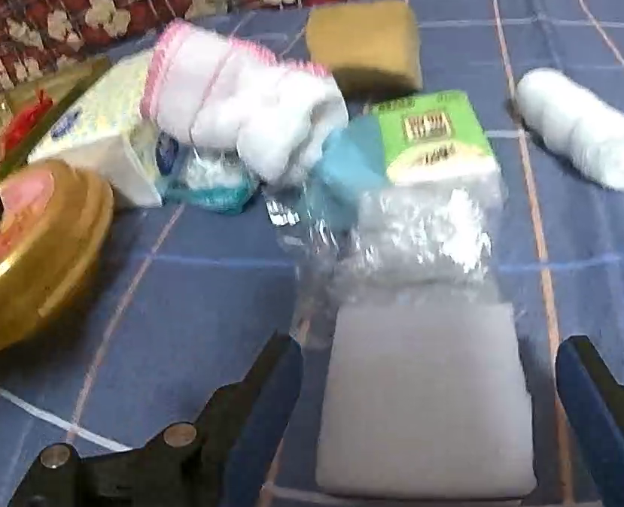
Pixel (543, 134) or pixel (395, 302): which one is farther away from the camera?
Options: pixel (395, 302) | pixel (543, 134)
pixel (543, 134)

What's the distance to pixel (192, 355) from the camera position?
Options: 18 cm | 27 cm
18 cm

Give me the range from the camera to pixel (129, 377).
Options: 25 cm | 18 cm | 36 cm
18 cm

Which one is closer up, pixel (251, 450) or pixel (205, 10)?
Options: pixel (205, 10) | pixel (251, 450)
pixel (251, 450)

What's the z-distance of pixel (479, 459) from the camera?
Options: 36 cm | 15 cm | 10 cm | 24 cm
10 cm

